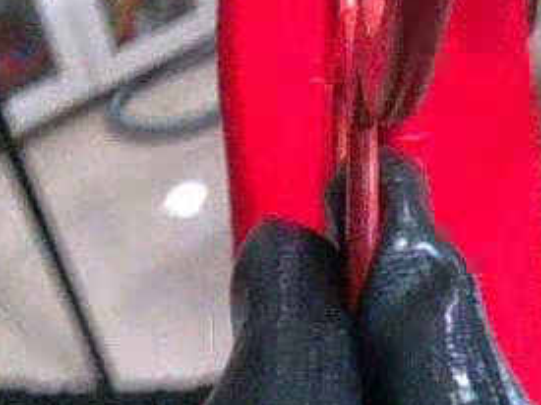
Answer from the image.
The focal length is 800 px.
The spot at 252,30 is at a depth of 14 centimeters.
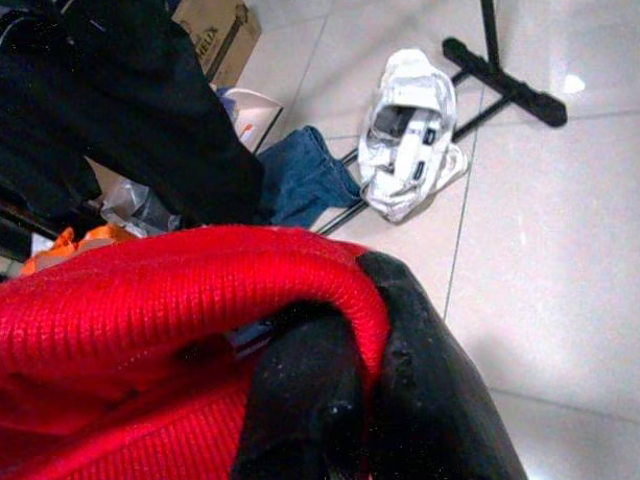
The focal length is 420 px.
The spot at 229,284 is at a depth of 6 centimeters.
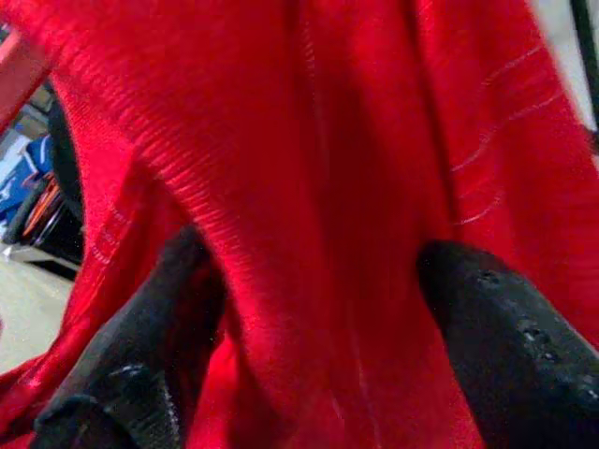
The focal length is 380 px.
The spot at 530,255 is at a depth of 11 centimeters.
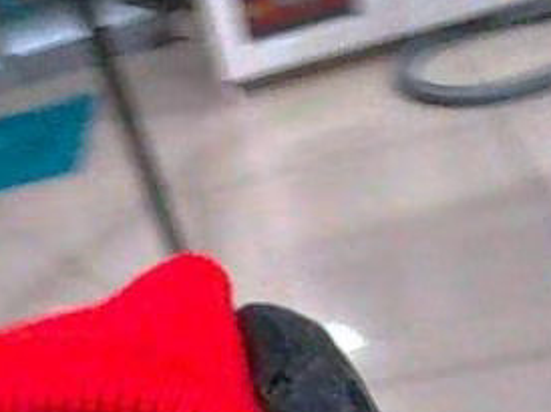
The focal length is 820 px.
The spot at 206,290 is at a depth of 9 centimeters.
